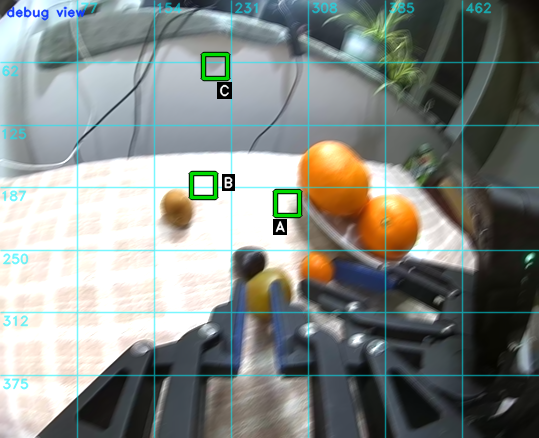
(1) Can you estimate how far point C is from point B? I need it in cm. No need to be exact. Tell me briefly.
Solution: ~25 centimeters
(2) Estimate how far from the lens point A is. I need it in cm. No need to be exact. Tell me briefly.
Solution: Close to 24 centimeters.
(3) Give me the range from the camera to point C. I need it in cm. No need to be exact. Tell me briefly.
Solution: 31 centimeters.
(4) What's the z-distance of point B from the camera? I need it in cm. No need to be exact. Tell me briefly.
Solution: Around 22 centimeters.
